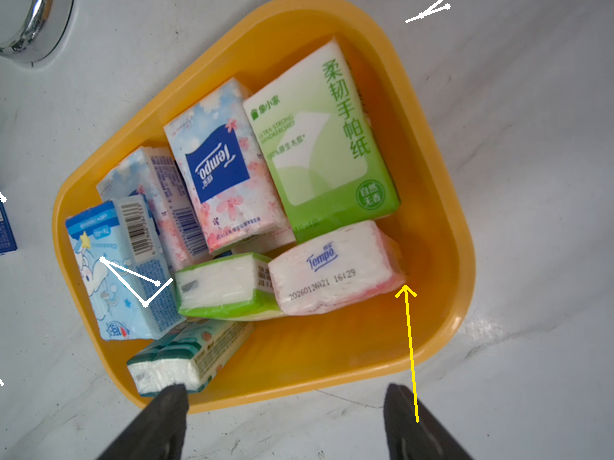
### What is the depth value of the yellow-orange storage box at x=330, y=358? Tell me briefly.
Roughly 0.158 m.

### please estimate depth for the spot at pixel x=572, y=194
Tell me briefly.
Maybe 0.160 m.

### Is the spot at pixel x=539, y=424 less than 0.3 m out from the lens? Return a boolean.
true

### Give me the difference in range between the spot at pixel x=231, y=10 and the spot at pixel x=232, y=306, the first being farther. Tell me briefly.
It's 0.051 m deeper.

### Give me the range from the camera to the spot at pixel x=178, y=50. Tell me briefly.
0.212 m.

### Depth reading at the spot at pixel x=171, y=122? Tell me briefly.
Close to 0.161 m.

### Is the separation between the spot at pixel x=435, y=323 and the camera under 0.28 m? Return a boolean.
true

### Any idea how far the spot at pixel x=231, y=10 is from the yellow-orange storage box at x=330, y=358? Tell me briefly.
Straight line: 0.215 m.

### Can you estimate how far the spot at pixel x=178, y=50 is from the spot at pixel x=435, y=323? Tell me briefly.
My estimate is 0.236 m.

